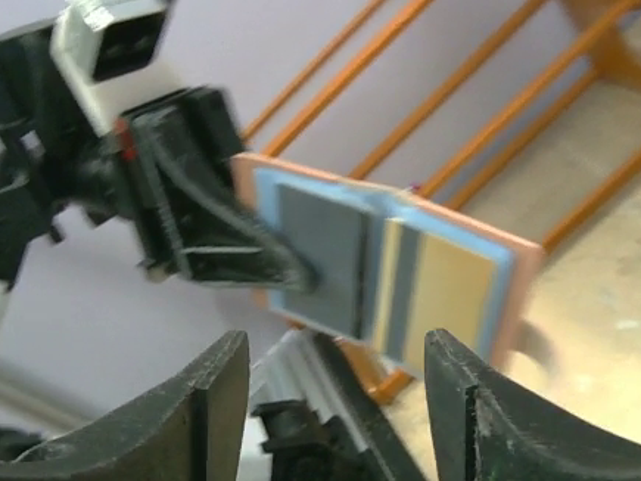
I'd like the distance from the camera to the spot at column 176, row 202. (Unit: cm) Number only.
31.6

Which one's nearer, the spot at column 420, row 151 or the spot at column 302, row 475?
spot at column 302, row 475

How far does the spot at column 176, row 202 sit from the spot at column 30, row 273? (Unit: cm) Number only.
48.6

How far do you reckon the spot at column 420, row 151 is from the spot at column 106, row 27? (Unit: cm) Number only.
49.7

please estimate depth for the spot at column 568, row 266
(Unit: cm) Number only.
61.9

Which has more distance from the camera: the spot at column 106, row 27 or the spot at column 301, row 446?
spot at column 301, row 446

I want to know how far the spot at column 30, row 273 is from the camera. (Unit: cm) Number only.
71.2

